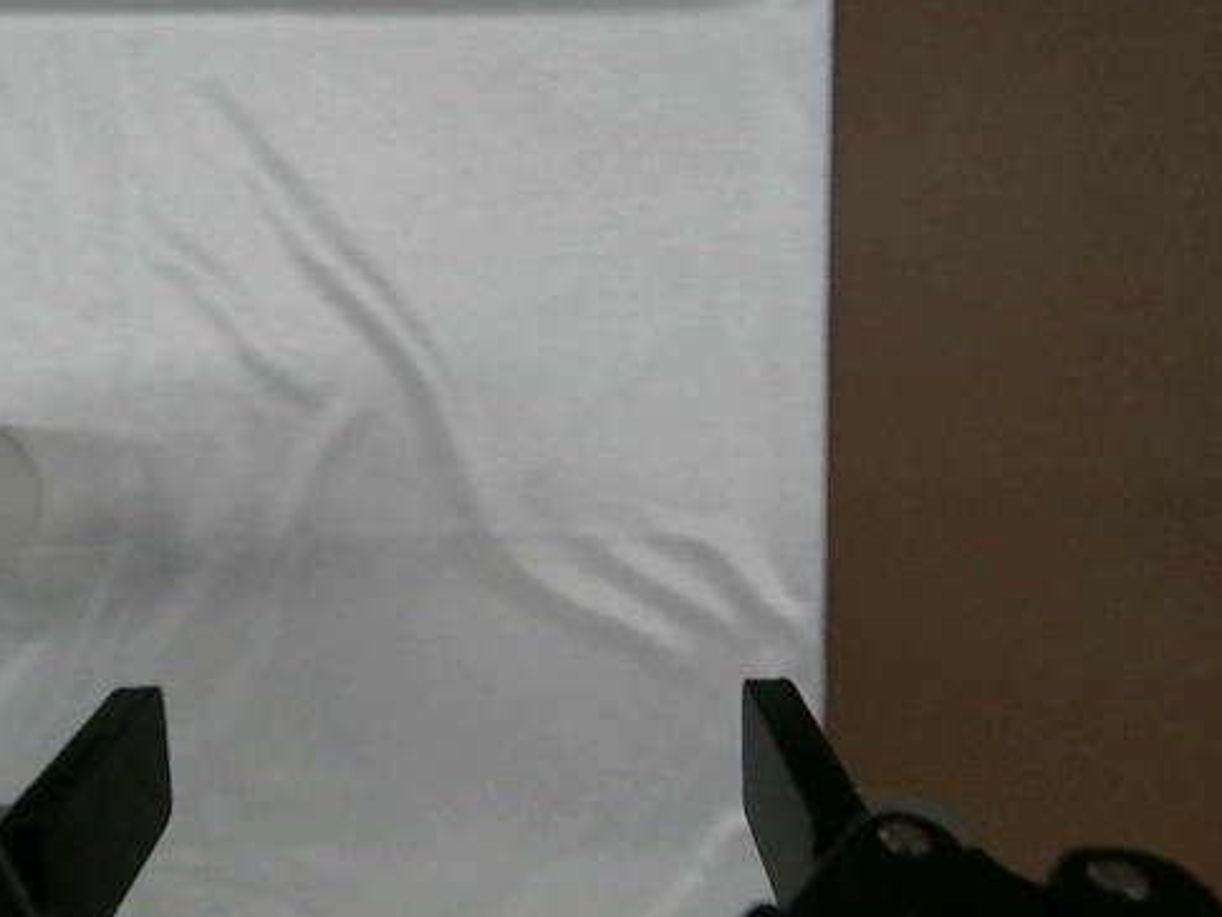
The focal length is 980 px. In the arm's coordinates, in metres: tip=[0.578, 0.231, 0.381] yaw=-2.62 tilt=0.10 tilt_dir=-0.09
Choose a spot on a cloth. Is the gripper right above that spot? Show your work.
Cloth: pixel (385, 271)
Going straight down, the gripper lands at: (555, 405)
Gap right in the image ≈ -0.095 m
Gap up in the image ≈ 0.076 m
Image right, in the arm's axes = (cos(yaw), sin(yaw)) = (cos(-2.62), sin(-2.62)) = (-0.867, -0.498)
Image up, in the arm's axes = (-sin(yaw), cos(yaw)) = (0.498, -0.867)
Move = gap right * image right + gap up * image up = -0.095 * (-0.867, -0.498) + 0.076 * (0.498, -0.867) = (0.120, -0.019) m
New position = tip + move = (0.578, 0.231) + (0.120, -0.019) = (0.698, 0.212) m
Length of the move = sqrt(0.120^2 + (-0.019)^2) = 0.121 m
Lined up (within 0.02 m)? 0.121 >= 0.02, so no
